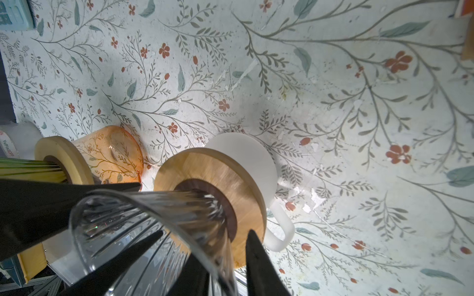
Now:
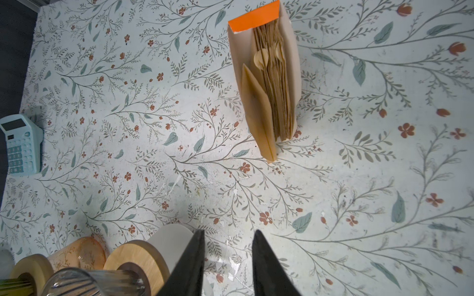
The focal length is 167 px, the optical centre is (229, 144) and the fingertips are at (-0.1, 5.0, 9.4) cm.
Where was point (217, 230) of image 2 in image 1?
[303, 154]
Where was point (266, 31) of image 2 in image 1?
out of view
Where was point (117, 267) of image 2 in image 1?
[179, 181]
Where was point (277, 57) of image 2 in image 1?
out of view
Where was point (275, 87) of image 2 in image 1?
out of view
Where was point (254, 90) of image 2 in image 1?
out of view
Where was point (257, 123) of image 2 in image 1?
out of view
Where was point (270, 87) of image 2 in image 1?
out of view
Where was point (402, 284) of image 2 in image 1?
out of view
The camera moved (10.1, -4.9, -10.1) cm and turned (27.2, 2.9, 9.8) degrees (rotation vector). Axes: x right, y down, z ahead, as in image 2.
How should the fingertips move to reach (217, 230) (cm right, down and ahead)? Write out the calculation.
In image 1: (303, 154)
Lens distortion: small
With the camera's turn undone = (303, 154) rotated by (-27.2, -2.9, -9.8) degrees = (310, 226)
Parallax in x = 310 - 217 = 93 px
Pixels from centre = 310 - 229 = 81 px
Depth = (focal length * move right - pixels from centre * move ahead) / parallax = (167 * 10.1 - 81 * (-10.1)) / 93 = (1686.7 - (-818.1)) / 93 = 2504.8 / 93 = 26.9 cm
Right of the camera: about -1.9 cm
Down from the camera: about 13.2 cm
Offset = (right, down, depth) - fingertips = (-1.9, 13.2, 26.9) - (-0.1, 5.0, 9.4) = (-1.8, 8.2, 17.5) cm
Would the fingertips close on that exact spot? no
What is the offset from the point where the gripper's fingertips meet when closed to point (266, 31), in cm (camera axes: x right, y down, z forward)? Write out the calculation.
In image 1: out of view, so can't triangulate
Depth: about 16.8 cm
Right of the camera: about 3.8 cm
Down from the camera: about -10.7 cm
Offset = (right, down, depth) - fingertips = (3.8, -10.7, 16.8) - (-0.1, 5.0, 9.4) = (3.9, -15.7, 7.4) cm
Would the fingertips close on that exact spot? no
